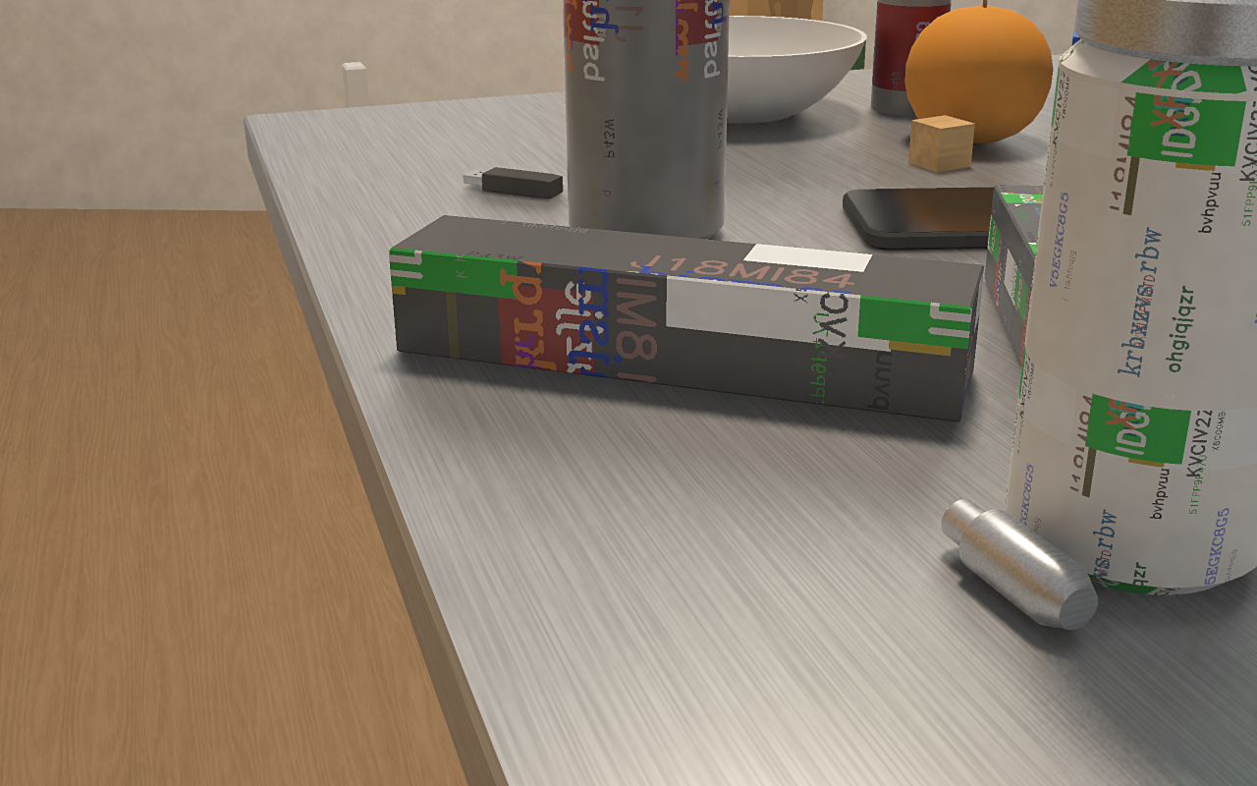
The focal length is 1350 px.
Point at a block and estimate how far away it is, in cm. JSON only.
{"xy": [941, 143], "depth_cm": 72.3}
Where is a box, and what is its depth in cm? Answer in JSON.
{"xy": [692, 312], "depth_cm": 45.4}
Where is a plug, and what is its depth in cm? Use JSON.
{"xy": [1021, 565], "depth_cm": 33.0}
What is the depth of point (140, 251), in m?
3.082
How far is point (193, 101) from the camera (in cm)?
327.2
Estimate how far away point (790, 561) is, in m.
0.361
